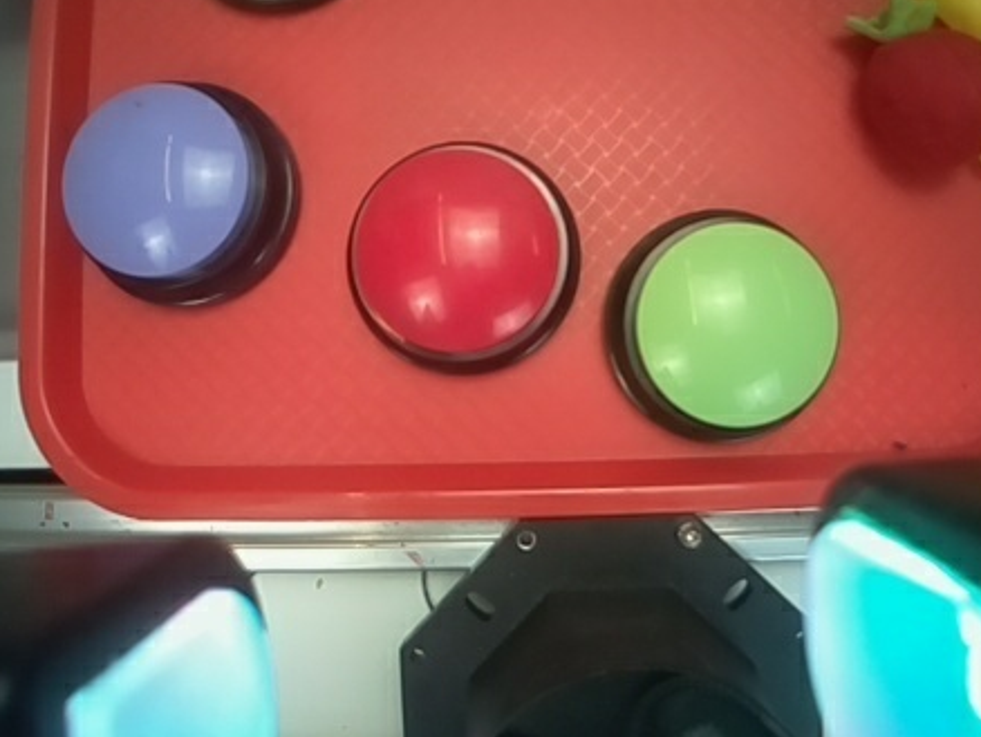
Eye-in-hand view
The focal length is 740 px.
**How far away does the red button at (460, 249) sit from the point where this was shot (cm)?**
25.1 cm

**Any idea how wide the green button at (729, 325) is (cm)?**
7.6 cm

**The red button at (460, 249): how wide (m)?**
0.078 m

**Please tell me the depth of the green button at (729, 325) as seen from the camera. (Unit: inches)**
10.0 in

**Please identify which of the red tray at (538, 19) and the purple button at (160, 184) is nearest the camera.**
the purple button

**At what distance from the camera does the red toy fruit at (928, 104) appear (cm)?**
26.4 cm

